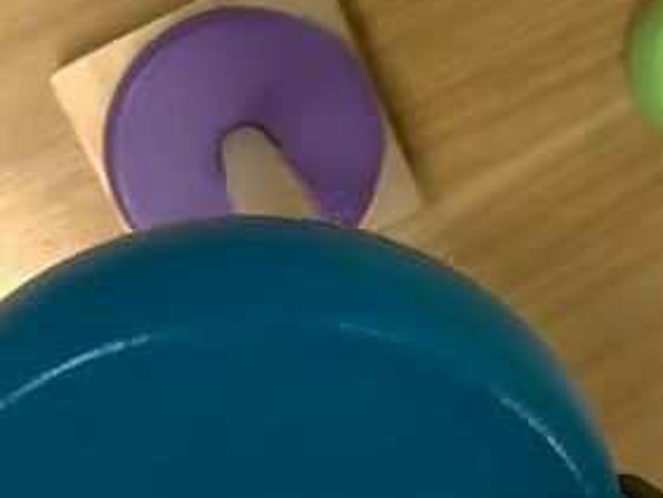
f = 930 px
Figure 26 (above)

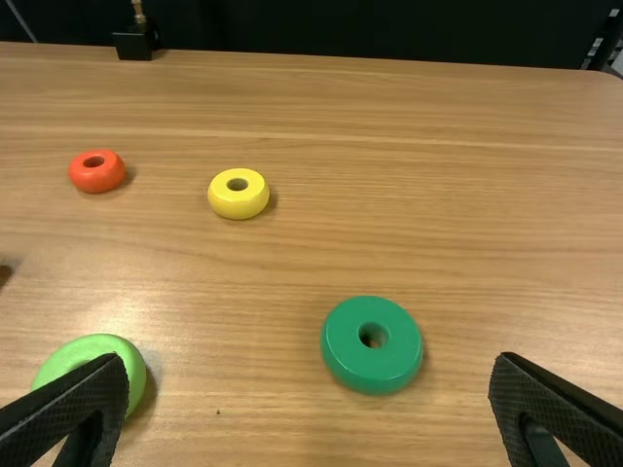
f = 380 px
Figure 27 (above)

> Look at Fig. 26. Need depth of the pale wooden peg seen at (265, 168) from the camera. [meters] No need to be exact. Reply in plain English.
It's 0.22 m away.
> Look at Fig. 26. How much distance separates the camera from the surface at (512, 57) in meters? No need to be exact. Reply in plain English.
The surface at (512, 57) sits about 0.30 m away.
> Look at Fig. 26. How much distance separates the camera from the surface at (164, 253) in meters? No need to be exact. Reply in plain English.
The surface at (164, 253) sits about 0.08 m away.
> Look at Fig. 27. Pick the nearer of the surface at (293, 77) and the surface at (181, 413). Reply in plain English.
Going with the surface at (181, 413).
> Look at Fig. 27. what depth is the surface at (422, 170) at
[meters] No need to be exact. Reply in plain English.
That's 0.36 m.
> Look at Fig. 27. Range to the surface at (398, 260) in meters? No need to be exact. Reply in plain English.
Depth: 0.28 m.
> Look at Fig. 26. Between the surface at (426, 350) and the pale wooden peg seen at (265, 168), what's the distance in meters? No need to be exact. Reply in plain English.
Around 0.15 m.
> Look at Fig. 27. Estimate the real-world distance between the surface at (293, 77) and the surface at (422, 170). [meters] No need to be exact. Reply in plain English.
roughly 0.24 m
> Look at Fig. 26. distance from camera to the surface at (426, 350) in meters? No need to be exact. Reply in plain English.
Estimated at 0.07 m.
